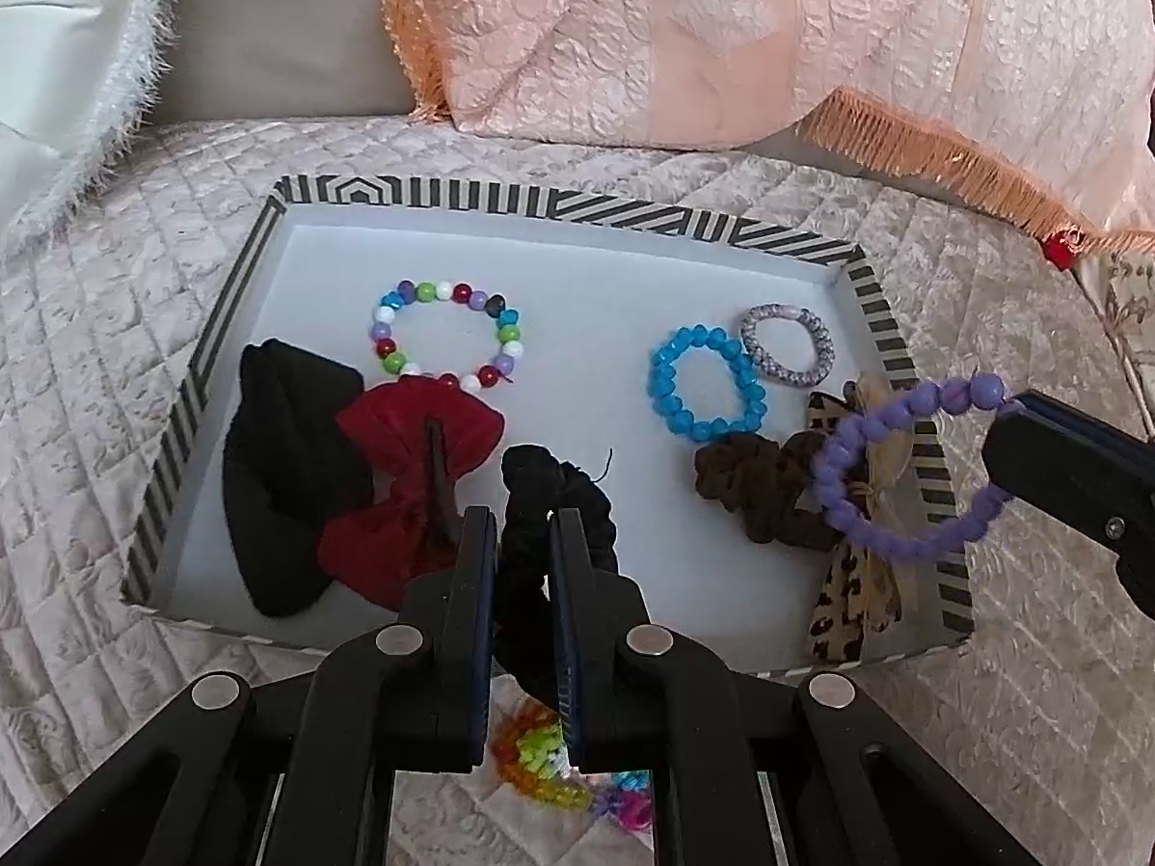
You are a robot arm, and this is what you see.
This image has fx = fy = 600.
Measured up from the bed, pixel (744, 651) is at 0.0 cm.
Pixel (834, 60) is 10.2 cm above the bed.
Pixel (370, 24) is 6.1 cm above the bed.
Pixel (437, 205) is 2.4 cm above the bed.
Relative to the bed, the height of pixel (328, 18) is 6.6 cm.
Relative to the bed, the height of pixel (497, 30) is 7.2 cm.
